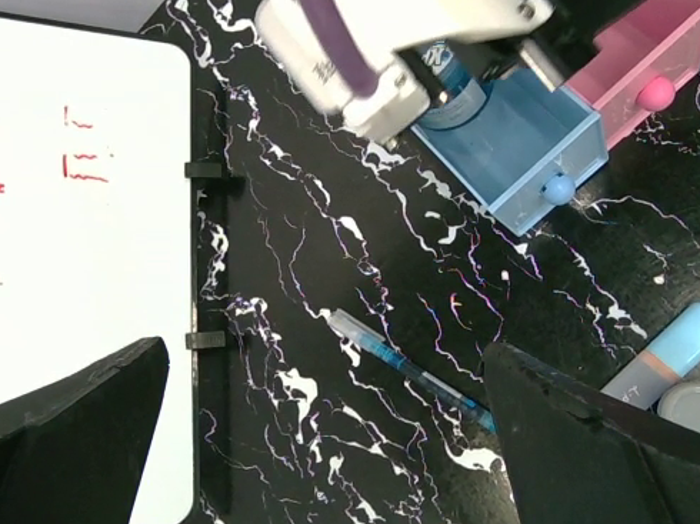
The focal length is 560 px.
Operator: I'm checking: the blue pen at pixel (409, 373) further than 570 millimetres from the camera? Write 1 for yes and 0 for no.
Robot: 0
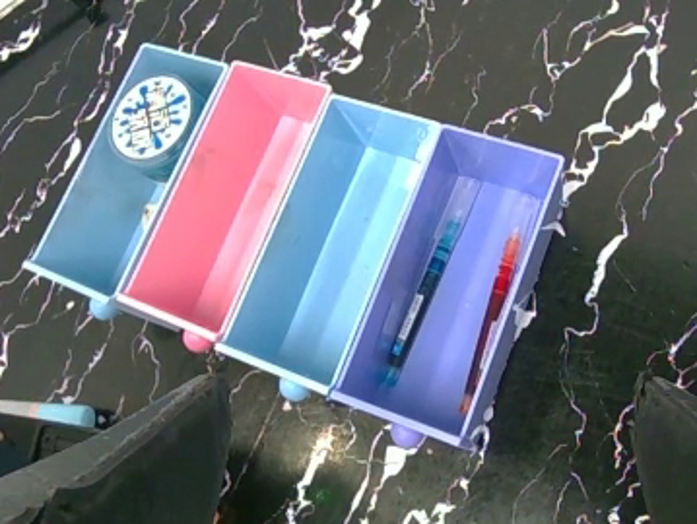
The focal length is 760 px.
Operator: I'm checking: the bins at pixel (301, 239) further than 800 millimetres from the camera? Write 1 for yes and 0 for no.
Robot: 0
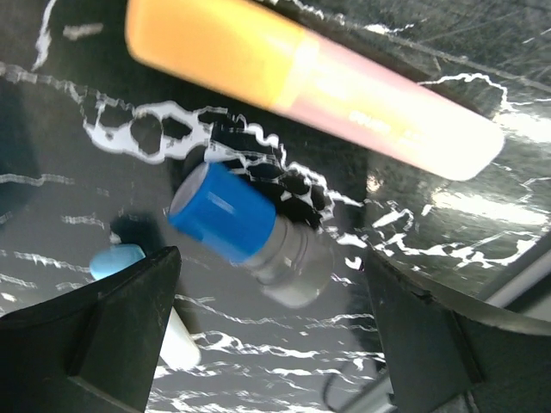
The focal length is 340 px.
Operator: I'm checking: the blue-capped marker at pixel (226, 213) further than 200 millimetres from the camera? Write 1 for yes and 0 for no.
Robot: 0
